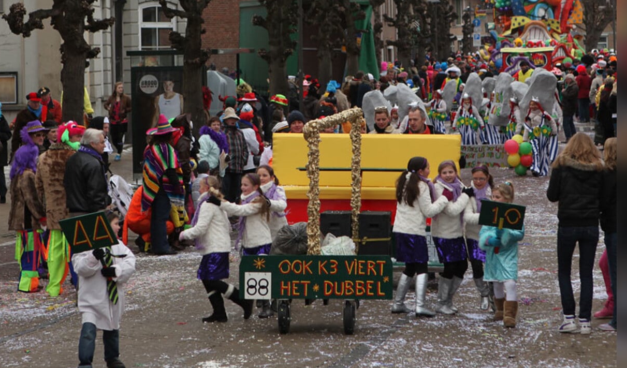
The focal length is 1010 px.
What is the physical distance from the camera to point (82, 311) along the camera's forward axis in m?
7.49

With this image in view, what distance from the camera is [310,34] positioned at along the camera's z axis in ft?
157

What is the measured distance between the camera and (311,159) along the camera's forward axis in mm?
9370

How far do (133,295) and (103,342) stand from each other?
256cm

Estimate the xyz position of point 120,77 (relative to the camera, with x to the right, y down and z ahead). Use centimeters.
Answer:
(-674, -372, 3516)

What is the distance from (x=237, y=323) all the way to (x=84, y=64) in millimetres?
9622

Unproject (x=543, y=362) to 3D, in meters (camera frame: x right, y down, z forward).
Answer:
(1.78, 1.38, 7.78)

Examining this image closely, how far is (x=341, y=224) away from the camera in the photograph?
385 inches

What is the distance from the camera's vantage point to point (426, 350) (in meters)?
8.21

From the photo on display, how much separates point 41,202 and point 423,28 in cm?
6047

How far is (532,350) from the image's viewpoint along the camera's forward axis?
818cm

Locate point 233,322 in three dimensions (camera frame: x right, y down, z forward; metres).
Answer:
(-0.75, 1.31, 9.49)

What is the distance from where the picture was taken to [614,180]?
323 inches

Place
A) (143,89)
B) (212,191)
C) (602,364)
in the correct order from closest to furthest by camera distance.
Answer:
(602,364)
(212,191)
(143,89)

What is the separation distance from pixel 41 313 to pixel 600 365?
17.7ft

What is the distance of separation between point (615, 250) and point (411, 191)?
1.94m

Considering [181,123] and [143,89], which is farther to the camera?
[143,89]

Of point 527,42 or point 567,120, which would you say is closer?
point 567,120

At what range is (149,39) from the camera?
3872 centimetres

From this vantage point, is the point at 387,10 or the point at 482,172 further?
the point at 387,10

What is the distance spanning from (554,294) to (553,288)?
31 cm

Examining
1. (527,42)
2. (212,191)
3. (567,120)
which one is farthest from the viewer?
(527,42)

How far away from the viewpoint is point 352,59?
39010mm
